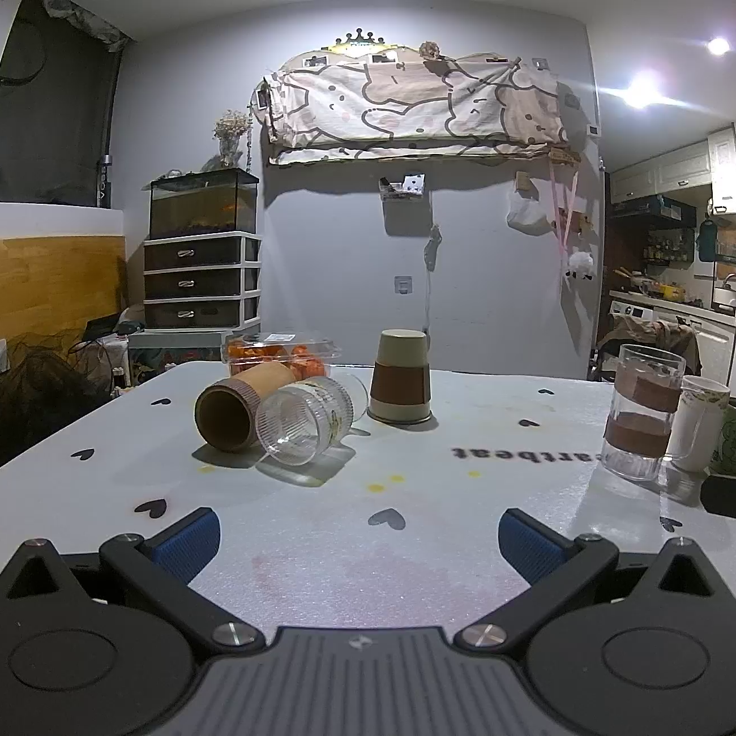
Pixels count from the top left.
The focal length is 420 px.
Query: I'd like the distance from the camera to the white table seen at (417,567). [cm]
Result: Approximately 26.1 cm
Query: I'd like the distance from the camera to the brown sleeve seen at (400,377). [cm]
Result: Approximately 49.6 cm
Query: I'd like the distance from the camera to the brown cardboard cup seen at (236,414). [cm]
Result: Approximately 41.9 cm
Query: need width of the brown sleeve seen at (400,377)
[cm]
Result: Approximately 4.5 cm
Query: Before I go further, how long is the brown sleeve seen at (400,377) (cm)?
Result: Approximately 7.0 cm
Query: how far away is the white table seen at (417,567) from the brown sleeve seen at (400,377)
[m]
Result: Approximately 0.275 m
